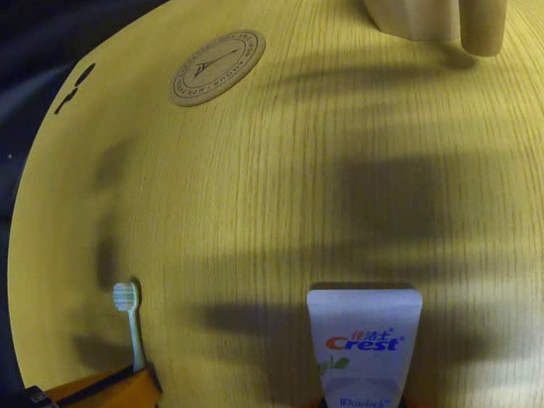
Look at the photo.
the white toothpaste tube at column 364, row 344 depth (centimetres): 9.5
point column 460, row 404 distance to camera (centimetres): 9.8
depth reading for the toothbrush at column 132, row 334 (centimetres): 20.4
